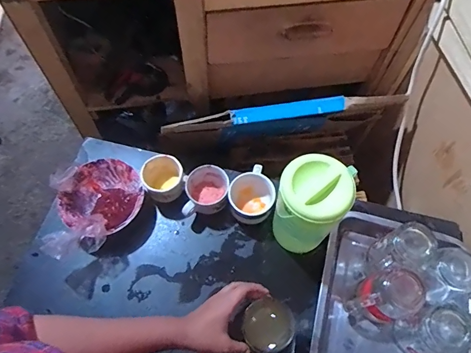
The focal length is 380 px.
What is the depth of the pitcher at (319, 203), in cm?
62.9
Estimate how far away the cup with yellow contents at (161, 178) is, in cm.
72.8
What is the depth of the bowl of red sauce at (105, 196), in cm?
70.8
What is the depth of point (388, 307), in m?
0.567
